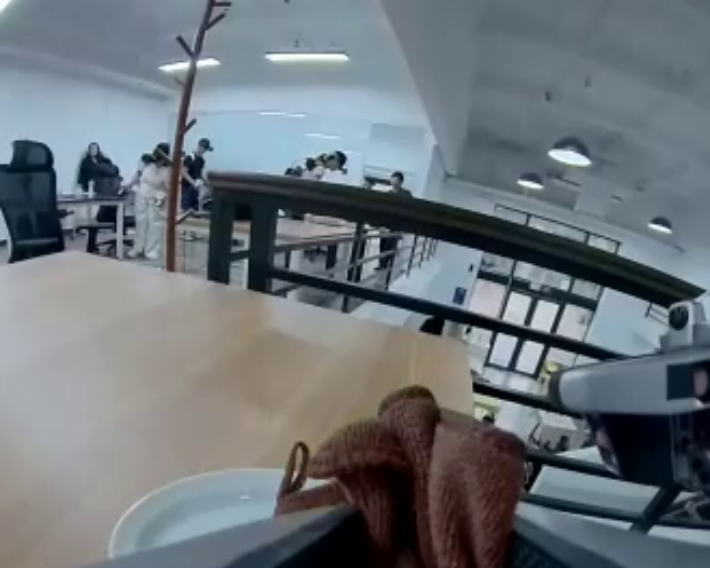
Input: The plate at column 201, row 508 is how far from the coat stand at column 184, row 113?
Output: Close to 1296 millimeters.
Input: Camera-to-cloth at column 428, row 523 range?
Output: 71 millimeters.
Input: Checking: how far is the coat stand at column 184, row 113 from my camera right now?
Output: It's about 1108 millimeters away.
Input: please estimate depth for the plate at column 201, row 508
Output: Close to 206 millimeters.
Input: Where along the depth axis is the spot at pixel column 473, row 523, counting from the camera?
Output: The depth is 64 millimeters.
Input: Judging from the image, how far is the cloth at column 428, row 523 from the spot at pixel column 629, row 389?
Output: Approximately 137 millimeters.
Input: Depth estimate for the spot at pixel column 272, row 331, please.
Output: I'd estimate 566 millimeters.
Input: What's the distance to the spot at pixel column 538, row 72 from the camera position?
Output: Roughly 3476 millimeters from the viewpoint.
